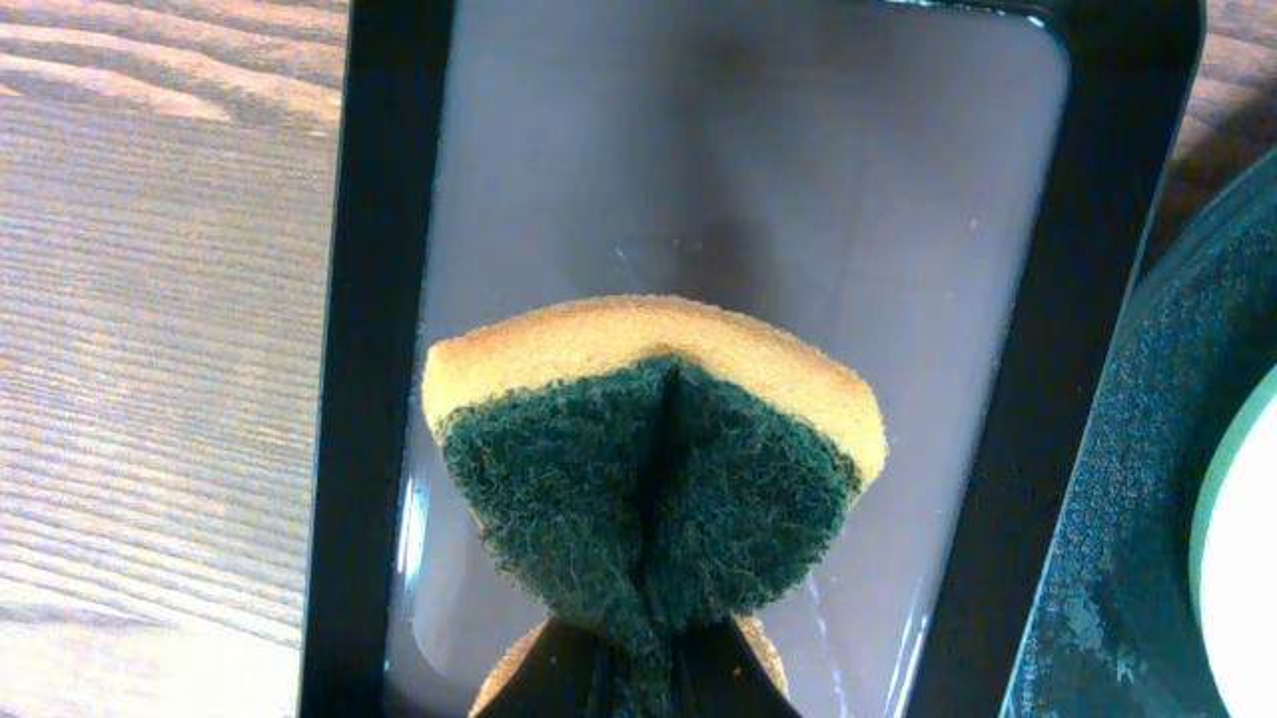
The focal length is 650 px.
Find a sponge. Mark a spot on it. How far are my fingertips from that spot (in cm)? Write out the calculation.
Where the fingertips would meet: pixel (638, 589), depth ≈ 9.5 cm
Sponge: pixel (663, 439), depth ≈ 7.7 cm
Ahead = object depth - fingertip depth = 7.7 - 9.5 = -1.8 cm
Right of the fingertips ≈ 0.3 cm
Down from the fingertips ≈ -2.4 cm
Straight-line distance = sqrt(ahead^2 + right^2 + down^2) = sqrt((-1.8)^2 + 0.3^2 + (-2.4)^2) = 3.0 cm
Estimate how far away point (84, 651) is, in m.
0.240
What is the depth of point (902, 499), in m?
0.195
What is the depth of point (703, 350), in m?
0.076
